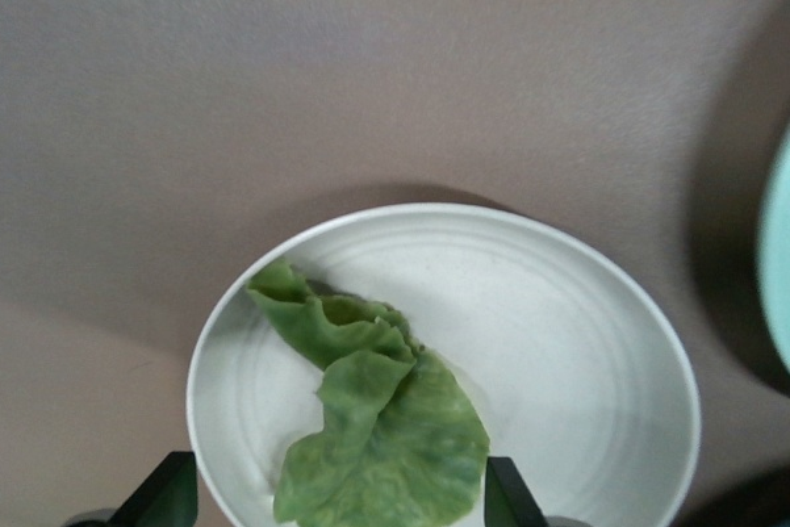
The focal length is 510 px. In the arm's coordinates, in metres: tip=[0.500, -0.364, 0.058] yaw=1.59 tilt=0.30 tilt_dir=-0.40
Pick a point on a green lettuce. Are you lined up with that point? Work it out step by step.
Green lettuce: pixel (393, 461)
Spot straight below the gripper: (355, 428)
Gap right in the picture: about 0.014 m
Gap up in the picture: about -0.022 m
Picture right, in the arm's axes = (cos(yaw), sin(yaw)) = (cos(1.59), sin(1.59)) = (-0.019, 1.000)
Picture up, in the arm's axes = (-sin(yaw), cos(yaw)) = (-1.000, -0.019)
Move = gap right * picture right + gap up * picture up = 0.014 * (-0.019, 1.000) + (-0.022) * (-1.000, -0.019) = (0.022, 0.014) m
New position = tip + move = (0.500, -0.364) + (0.022, 0.014) = (0.522, -0.350) m
Length of the move = sqrt(0.022^2 + 0.014^2) = 0.026 m
Lined up (within 0.02 m)? 0.026 >= 0.02, so no
